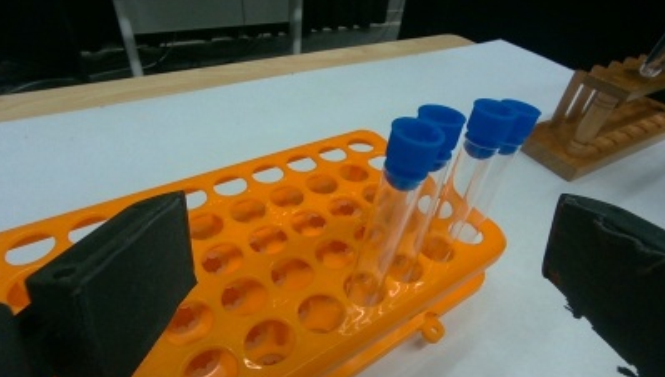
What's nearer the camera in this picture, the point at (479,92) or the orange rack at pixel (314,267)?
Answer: the orange rack at pixel (314,267)
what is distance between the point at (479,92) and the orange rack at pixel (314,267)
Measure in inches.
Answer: 14.6 in
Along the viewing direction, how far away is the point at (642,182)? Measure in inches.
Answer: 12.8 in
